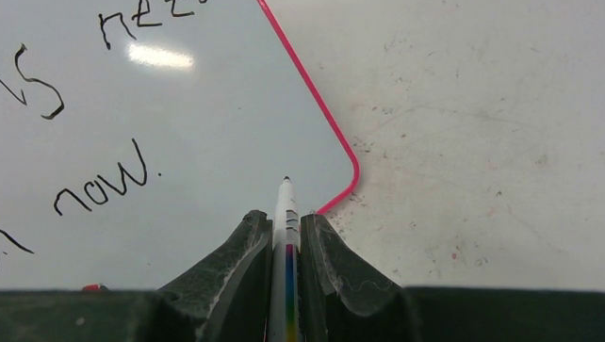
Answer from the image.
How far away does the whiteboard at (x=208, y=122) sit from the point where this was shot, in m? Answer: 0.340 m.
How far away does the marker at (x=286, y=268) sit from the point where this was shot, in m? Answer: 0.119 m.
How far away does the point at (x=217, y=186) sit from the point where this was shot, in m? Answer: 0.347 m.
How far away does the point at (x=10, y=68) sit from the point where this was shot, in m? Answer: 0.288 m.
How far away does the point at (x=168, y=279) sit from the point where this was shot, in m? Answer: 0.341 m.
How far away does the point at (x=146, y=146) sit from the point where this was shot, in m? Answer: 0.325 m.
